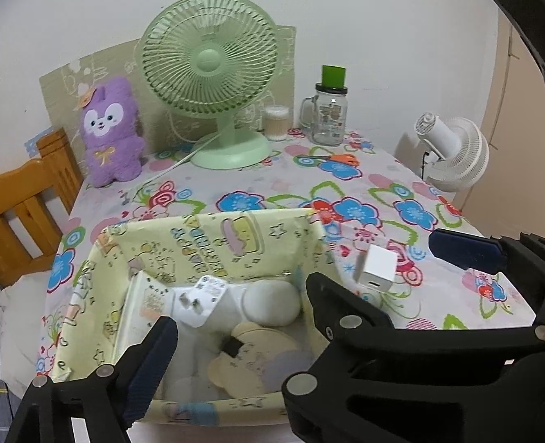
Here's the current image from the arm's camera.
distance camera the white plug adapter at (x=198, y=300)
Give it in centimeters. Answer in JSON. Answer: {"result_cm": 18.2}
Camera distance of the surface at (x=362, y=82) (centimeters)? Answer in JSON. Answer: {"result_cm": 62.7}
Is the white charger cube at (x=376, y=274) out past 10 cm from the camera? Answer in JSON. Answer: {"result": true}
